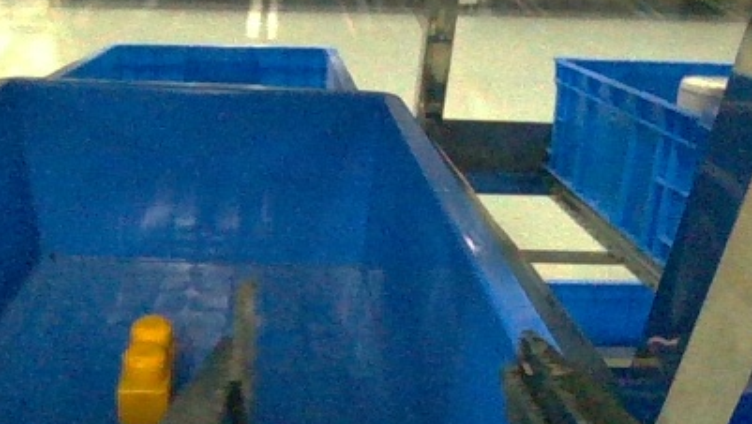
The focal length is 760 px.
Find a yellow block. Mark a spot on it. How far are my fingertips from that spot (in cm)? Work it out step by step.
Where the fingertips would meet: pixel (374, 367), depth: about 10.0 cm
Yellow block: pixel (147, 374), depth: about 46.8 cm
Forward = object depth - fingertip depth = 46.8 - 10.0 = 36.8 cm
Right of the fingertips: about -10.9 cm
Down from the fingertips: about 8.8 cm
Distance = sqrt(forward^2 + right^2 + down^2) = sqrt(36.8^2 + (-10.9)^2 + 8.8^2) = 39.4 cm
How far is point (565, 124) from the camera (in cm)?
106.8
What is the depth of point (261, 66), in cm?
111.2
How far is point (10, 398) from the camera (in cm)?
51.8
